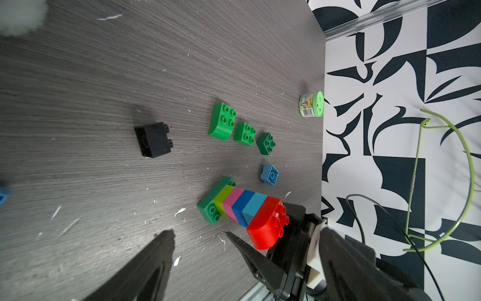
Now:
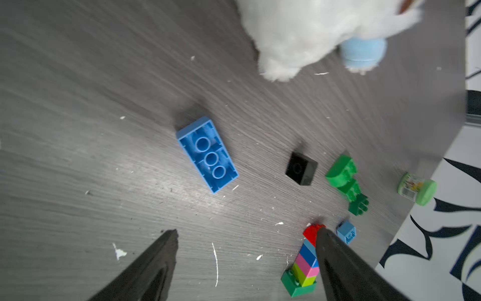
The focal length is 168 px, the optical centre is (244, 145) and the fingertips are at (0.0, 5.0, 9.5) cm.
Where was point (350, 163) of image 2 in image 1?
[223, 108]
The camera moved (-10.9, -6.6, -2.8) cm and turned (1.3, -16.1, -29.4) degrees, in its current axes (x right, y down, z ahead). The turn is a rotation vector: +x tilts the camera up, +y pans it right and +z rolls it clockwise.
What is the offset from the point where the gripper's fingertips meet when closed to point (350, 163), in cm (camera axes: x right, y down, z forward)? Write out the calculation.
Same point in image 1: (223, 108)
Lens distortion: small
Corrected for the turn = (223, 108) rotated by (-1.3, 16.1, 29.4) degrees = (289, 118)
Parallax in x = 289 - 350 = -61 px
Pixels from centre = 289 - 244 = 45 px
Depth = (focal length × move right - pixels from centre × move ahead) / parallax = (168 × (-10.9) - 45 × (-2.8)) / (-61) = (-1831.2 - (-126)) / (-61) = -1705.2 / (-61) = 28.0 cm
Right of the camera = (x - centre x) × depth / focal length = (350 - 244) × 28.0 / 168 = 17.7 cm
Down from the camera = (y - centre y) × depth / focal length = (163 - 145) × 28.0 / 168 = 3.0 cm
From the fingertips = (right, down, depth) - fingertips = (17.7, 3.0, 28.0) - (0.0, 5.0, 9.5) = (17.7, -2.0, 18.5) cm
Between the fingers? no
